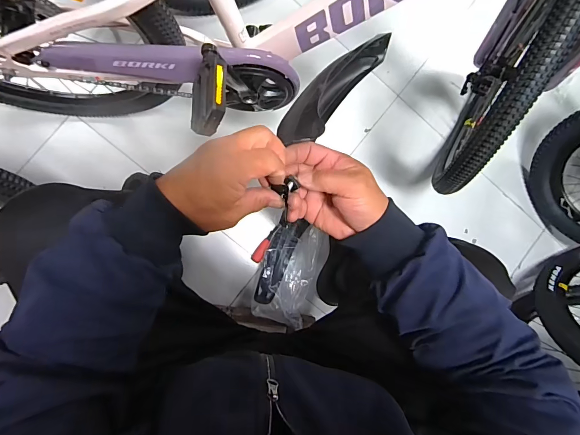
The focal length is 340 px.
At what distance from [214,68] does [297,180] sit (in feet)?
0.592

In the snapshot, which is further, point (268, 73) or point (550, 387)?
point (268, 73)

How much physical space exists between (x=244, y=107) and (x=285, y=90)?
94 mm

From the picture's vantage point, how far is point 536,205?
97.4 cm

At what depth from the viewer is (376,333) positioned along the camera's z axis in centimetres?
47.7

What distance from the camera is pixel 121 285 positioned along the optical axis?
315 millimetres

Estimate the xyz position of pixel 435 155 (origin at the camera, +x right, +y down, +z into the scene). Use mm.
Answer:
(395, -170, 941)

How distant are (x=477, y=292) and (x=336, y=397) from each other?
0.603ft

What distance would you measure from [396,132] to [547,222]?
0.494 m

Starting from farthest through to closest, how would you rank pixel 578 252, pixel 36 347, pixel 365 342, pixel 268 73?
pixel 578 252
pixel 268 73
pixel 365 342
pixel 36 347

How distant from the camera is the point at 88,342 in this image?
31.9 centimetres

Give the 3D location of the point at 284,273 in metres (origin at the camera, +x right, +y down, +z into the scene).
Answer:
(-0.014, 0.142, 0.859)

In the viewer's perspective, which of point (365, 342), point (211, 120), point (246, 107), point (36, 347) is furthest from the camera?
point (246, 107)

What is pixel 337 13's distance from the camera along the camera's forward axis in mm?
481

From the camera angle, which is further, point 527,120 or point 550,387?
point 527,120

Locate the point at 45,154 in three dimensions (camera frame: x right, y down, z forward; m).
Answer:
(-0.597, -0.153, 0.814)

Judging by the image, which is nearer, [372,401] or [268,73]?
[372,401]

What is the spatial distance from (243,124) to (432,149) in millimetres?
519

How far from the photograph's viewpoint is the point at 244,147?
1.028 feet

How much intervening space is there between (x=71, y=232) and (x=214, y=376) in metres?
0.190

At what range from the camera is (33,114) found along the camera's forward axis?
793 millimetres

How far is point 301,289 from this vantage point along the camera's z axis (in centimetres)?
86.0

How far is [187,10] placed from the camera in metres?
0.819
